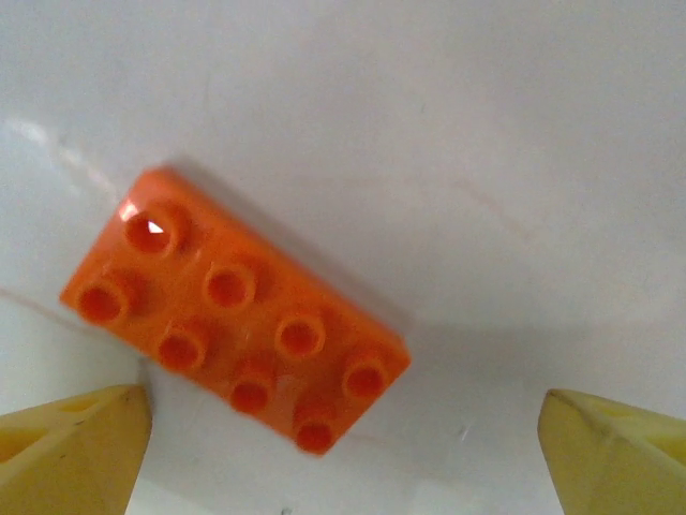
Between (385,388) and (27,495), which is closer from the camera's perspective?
(27,495)

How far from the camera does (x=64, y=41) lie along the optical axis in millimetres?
73

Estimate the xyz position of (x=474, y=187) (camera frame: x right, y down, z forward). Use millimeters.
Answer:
(28, -14, 87)

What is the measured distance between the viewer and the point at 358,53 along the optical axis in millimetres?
77

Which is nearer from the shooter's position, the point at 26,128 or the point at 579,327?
the point at 26,128

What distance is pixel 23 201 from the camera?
8.1cm

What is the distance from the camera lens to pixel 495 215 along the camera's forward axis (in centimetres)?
8.9

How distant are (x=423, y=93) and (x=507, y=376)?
2.68 inches

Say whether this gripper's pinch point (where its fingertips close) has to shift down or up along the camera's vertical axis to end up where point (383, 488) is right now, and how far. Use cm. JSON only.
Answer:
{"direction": "down", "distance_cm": 2.7}

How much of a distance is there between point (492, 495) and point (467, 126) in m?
0.10

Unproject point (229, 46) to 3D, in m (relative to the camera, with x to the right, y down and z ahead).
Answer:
(-0.020, -0.038, 0.076)

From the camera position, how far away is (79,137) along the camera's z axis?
7.8 centimetres

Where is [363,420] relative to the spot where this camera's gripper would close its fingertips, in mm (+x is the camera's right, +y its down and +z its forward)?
(4, 6, 8)

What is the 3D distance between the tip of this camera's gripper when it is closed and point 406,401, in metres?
0.02

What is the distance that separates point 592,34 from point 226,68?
69mm

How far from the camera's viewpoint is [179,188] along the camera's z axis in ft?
0.25

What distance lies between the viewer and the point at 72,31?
73mm

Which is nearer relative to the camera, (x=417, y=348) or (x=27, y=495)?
(x=27, y=495)

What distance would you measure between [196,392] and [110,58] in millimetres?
70

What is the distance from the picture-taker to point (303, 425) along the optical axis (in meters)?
0.09

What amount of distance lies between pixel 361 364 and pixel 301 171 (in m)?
0.04

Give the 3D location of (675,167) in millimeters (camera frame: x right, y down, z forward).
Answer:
(71, -19, 89)

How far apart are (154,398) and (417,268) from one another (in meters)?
0.07

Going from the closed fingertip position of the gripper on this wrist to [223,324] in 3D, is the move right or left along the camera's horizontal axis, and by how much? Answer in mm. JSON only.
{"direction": "left", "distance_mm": 24}

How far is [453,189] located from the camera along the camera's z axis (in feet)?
0.28
